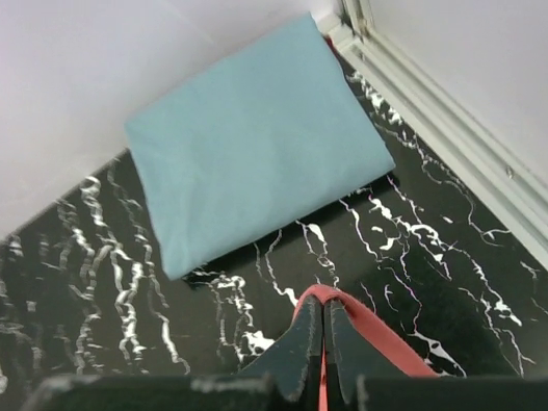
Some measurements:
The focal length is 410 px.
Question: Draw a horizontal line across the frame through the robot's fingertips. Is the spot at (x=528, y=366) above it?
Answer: No

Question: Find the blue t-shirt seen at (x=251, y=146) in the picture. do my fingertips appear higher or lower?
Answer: Lower

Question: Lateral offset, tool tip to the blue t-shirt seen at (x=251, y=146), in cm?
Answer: Left by 8.0 cm

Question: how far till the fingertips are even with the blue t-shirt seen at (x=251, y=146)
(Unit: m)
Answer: ~0.291 m

